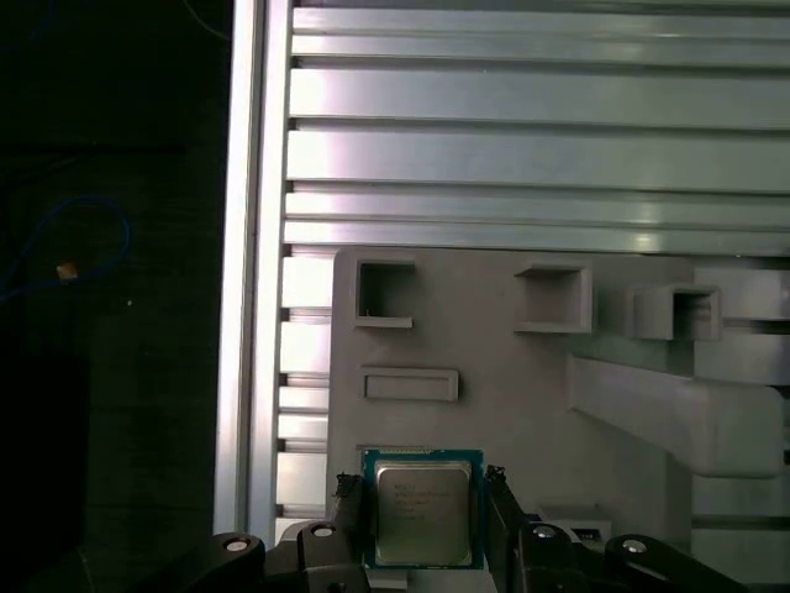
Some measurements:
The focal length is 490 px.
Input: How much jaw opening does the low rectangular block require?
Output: approx. 18 millimeters
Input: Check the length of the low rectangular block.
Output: approx. 54 millimeters
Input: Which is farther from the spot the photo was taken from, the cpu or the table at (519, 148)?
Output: the table
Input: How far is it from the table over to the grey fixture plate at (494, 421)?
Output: approx. 168 millimeters
